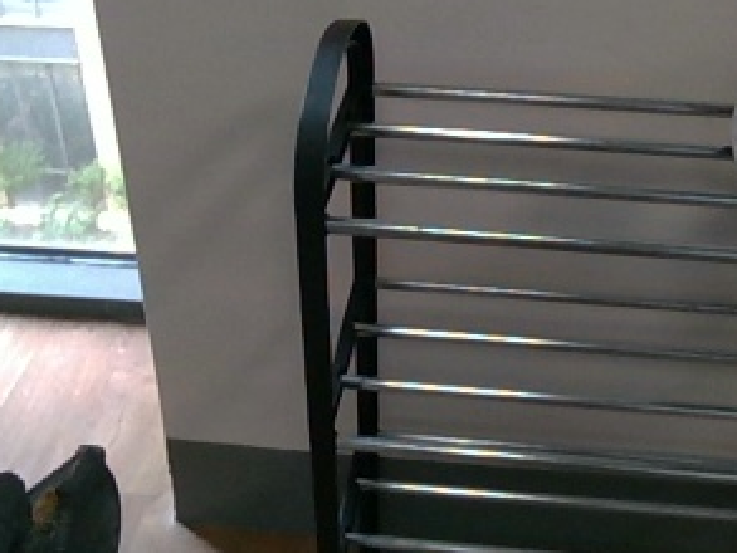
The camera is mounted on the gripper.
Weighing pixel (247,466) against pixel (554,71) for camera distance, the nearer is pixel (554,71).
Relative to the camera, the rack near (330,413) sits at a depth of 570 millimetres.
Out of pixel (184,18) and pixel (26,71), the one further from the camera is pixel (26,71).
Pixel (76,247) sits 1326 millimetres from the camera.
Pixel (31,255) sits 1304 millimetres from the camera.
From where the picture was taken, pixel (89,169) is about 1279 millimetres away.
